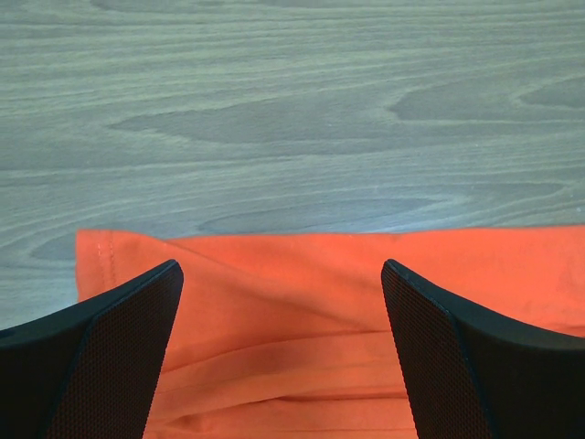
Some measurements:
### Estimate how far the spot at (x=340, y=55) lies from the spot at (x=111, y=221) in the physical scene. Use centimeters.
19.4 cm

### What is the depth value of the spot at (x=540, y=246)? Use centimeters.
24.1 cm

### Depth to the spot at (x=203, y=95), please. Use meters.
0.240 m

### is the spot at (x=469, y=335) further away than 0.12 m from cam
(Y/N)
N

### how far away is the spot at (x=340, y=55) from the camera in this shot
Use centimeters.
26.1 cm

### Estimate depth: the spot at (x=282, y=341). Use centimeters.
20.7 cm

